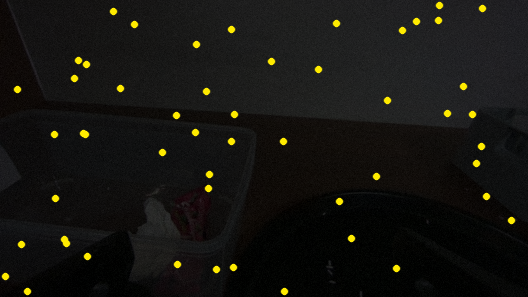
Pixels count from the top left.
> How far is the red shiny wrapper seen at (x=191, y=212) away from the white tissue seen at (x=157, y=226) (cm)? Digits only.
4.9
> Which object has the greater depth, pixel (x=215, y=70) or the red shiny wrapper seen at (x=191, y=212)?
pixel (x=215, y=70)
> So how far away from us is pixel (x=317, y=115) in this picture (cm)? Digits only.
62.5
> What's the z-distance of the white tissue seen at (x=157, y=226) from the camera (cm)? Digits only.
27.8
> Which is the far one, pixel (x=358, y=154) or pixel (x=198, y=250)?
pixel (x=358, y=154)
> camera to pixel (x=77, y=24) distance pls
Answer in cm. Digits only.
55.4
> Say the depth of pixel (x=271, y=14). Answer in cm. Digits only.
52.5
